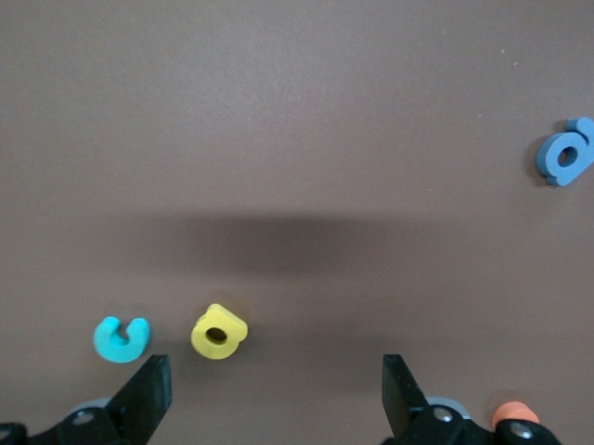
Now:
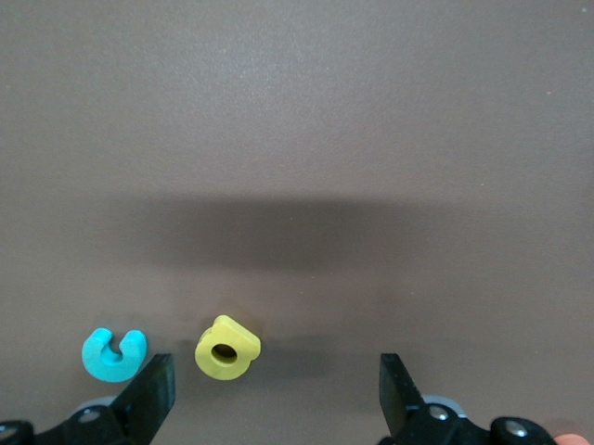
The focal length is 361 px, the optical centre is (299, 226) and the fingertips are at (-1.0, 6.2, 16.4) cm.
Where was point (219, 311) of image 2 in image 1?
[212, 299]
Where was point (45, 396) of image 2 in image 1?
[60, 377]
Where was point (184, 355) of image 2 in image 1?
[181, 338]
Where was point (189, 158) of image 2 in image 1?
[186, 172]
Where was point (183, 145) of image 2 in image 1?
[181, 160]
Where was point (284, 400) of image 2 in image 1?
[269, 375]
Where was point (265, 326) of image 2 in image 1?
[252, 312]
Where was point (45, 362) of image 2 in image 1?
[60, 346]
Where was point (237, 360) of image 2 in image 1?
[227, 341]
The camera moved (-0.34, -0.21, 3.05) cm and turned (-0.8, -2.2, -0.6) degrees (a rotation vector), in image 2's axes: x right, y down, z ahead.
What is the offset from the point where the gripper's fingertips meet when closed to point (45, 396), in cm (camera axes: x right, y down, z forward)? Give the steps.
Same point in image 1: (60, 377)
Lens distortion: small
With the camera's turn undone = (60, 377) rotated by (0.8, 2.2, 0.6) degrees = (79, 365)
Shift in x = 79 - 45 = 34 px
Pixels from centre = 79 - 299 = -220 px
Depth = (focal length × move right - pixels from centre × move ahead) / shift = (361 × (-0.34) - (-220) × 3.05) / 34 = (-122.74 - (-671)) / 34 = 548.26 / 34 = 16.1 cm
Right of the camera ≈ -11.5 cm
Down from the camera ≈ 7.7 cm
Offset = (right, down, depth) - fingertips = (-11.5, 7.7, 16.1) - (-1.0, 6.2, 16.4) = (-10.5, 1.5, -0.3) cm
Would closing now pinch that exact spot? no
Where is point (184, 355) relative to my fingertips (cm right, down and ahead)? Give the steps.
Same point in image 1: (181, 338)
Lens distortion: small
With the camera's turn undone = (181, 338) rotated by (0.8, 2.2, 0.6) degrees = (195, 330)
Shift in y = 330 - 355 = -25 px
Pixels from centre = 330 - 226 = 104 px
Depth = (focal length × move down - pixels from centre × move ahead) / shift = (361 × (-0.21) - 104 × 3.05) / (-25) = (-75.81 - 317.2) / (-25) = -393.01 / (-25) = 15.7 cm
Right of the camera = (x - centre x) × depth / focal length = (184 - 299) × 15.7 / 361 = -5.0 cm
Down from the camera = (y - centre y) × depth / focal length = (355 - 226) × 15.7 / 361 = 5.6 cm
Offset = (right, down, depth) - fingertips = (-5.0, 5.6, 15.7) - (-1.0, 6.2, 16.4) = (-4.0, -0.6, -0.7) cm
Would closing now pinch that exact spot? maybe
